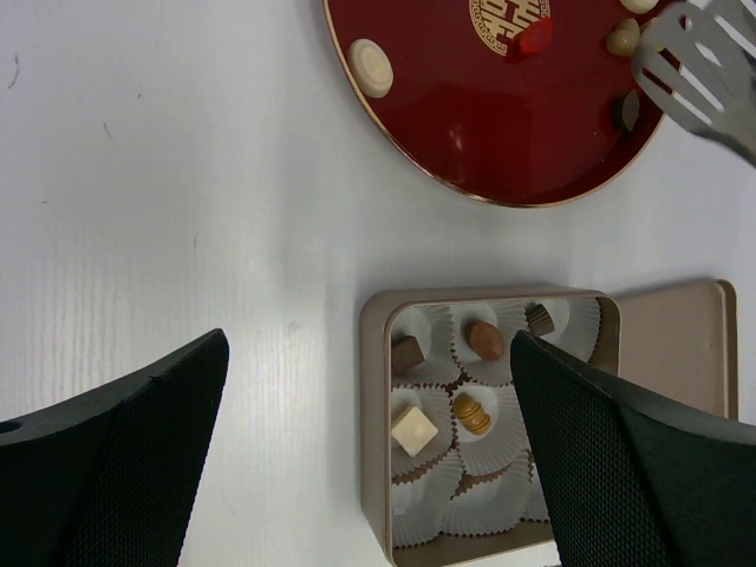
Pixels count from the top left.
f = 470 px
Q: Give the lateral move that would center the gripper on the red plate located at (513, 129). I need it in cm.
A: About 10.8 centimetres to the right, I think.
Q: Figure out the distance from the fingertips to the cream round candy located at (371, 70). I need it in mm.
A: Roughly 223 millimetres.
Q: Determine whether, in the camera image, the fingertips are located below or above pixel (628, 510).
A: The fingertips appear above pixel (628, 510) in the camera image.
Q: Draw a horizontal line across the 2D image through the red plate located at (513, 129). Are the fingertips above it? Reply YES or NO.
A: NO.
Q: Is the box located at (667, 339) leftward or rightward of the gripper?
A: From what I can see, right.
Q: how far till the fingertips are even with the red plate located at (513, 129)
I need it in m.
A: 0.235 metres in the pointing direction.
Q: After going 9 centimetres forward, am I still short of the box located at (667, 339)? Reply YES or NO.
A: YES.
